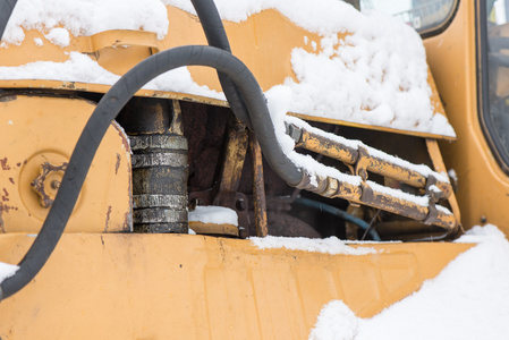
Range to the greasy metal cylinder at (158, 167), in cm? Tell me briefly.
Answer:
The camera is separated from the greasy metal cylinder at (158, 167) by 173.4 cm.
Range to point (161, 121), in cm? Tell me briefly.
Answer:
The camera is separated from point (161, 121) by 175.6 cm.
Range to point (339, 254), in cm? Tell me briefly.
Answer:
The camera is separated from point (339, 254) by 198.9 cm.
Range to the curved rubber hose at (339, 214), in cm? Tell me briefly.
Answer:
The camera is separated from the curved rubber hose at (339, 214) by 244.8 cm.
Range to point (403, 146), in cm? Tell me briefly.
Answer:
The camera is separated from point (403, 146) by 243.1 cm.
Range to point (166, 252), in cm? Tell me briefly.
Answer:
The camera is separated from point (166, 252) by 166.1 cm.
